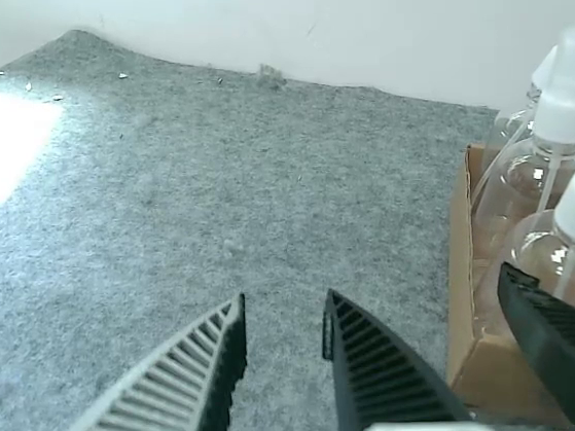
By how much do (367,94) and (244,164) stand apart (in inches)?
6.79

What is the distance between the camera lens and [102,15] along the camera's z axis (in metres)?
0.59

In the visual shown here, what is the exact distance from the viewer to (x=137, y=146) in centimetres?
42.1

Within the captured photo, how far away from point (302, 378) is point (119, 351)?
10.9 cm

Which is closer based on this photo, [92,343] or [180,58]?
[92,343]

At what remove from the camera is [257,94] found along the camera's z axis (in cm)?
49.1

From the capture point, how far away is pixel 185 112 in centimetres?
46.2

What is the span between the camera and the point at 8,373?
263 mm

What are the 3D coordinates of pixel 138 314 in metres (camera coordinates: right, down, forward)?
(-0.094, 0.062, 0.292)

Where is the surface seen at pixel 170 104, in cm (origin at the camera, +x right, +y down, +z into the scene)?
(-11.8, -11.1, 47.2)

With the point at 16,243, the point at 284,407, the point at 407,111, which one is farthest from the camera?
the point at 407,111

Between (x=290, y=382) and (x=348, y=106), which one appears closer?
(x=290, y=382)

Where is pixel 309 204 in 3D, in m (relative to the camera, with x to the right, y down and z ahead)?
(0.017, -0.009, 0.370)

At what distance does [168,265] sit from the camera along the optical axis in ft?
1.05

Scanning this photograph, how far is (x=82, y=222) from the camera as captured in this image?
0.35 m

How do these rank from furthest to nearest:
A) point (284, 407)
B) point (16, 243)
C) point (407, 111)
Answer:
point (407, 111) → point (16, 243) → point (284, 407)

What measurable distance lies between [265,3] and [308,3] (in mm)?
48

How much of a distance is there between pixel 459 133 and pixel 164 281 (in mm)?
310

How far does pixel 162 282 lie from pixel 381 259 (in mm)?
153

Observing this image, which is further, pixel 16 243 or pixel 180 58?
pixel 180 58

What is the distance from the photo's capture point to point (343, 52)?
20.87 inches

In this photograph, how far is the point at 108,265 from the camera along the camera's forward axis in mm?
321

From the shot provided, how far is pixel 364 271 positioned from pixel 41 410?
0.692ft
